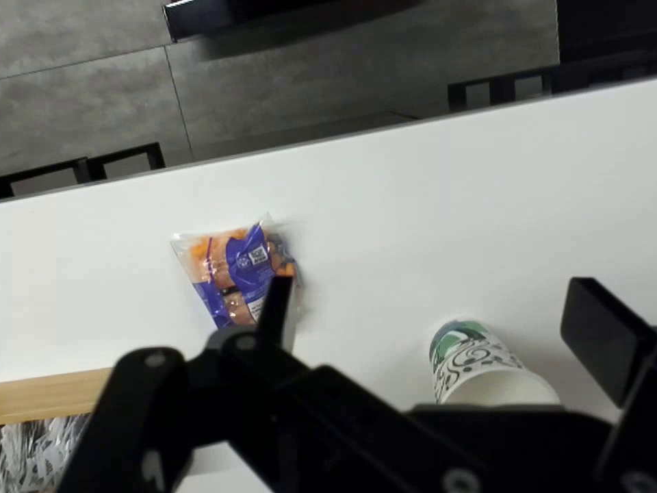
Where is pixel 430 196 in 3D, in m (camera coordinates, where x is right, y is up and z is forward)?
(0.086, 0.042, 0.424)

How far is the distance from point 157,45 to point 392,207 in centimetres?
104.8

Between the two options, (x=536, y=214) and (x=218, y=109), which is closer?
(x=536, y=214)

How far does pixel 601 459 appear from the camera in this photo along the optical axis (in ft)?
0.239

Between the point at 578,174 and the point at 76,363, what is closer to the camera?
the point at 578,174

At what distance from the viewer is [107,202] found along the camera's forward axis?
0.430m

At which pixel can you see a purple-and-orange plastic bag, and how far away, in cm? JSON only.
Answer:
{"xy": [231, 277], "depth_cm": 40.4}

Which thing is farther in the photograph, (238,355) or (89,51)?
(89,51)

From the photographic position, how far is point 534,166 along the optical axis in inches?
16.34

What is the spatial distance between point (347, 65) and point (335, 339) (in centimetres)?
94.0

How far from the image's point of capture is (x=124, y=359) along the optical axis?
10.9 cm

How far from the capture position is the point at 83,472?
79 mm

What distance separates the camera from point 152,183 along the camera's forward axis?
424 mm

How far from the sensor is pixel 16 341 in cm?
47.1

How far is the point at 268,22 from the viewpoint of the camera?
1.216 meters

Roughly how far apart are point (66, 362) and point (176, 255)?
0.159 metres

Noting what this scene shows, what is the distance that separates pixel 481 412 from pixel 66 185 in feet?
2.409

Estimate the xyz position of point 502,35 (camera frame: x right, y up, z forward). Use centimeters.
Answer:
(42.5, 51.5, 122.2)
